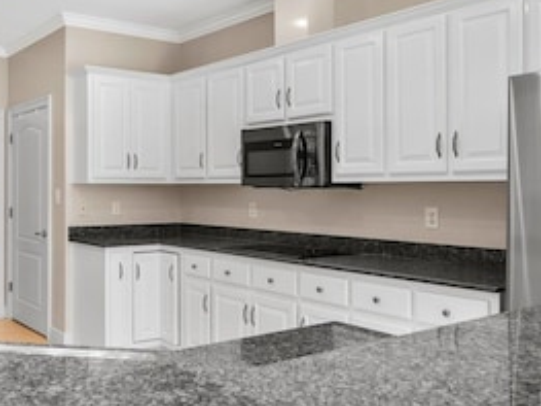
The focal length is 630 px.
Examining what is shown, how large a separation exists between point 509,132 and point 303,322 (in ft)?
4.96

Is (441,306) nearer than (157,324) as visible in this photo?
Yes

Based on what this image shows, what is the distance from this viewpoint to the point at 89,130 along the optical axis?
4.68 meters

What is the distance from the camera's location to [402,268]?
133 inches

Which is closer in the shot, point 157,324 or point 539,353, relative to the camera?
point 539,353

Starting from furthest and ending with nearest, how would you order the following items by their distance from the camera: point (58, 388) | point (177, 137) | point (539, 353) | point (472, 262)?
1. point (177, 137)
2. point (472, 262)
3. point (539, 353)
4. point (58, 388)

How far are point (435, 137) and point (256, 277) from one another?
1.36m

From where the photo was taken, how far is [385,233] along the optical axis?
401cm

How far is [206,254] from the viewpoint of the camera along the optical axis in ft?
14.2

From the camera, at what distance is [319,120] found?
151 inches

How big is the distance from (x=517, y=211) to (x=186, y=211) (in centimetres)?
342

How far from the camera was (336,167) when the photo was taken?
378 cm

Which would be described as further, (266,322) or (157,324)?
(157,324)

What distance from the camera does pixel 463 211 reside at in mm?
3607

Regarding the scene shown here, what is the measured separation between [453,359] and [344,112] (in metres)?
2.93

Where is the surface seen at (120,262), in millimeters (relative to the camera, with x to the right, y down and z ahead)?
(-1128, 444, 4569)

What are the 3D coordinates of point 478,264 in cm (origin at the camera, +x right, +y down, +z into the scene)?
(105, 32, 352)

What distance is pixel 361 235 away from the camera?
415 cm

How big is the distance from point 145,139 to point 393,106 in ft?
7.29

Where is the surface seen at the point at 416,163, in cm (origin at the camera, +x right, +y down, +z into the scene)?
(72, -20, 340)

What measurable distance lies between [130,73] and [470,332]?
13.9ft

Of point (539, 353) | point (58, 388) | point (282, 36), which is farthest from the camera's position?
point (282, 36)

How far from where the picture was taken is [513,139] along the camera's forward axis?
270 centimetres
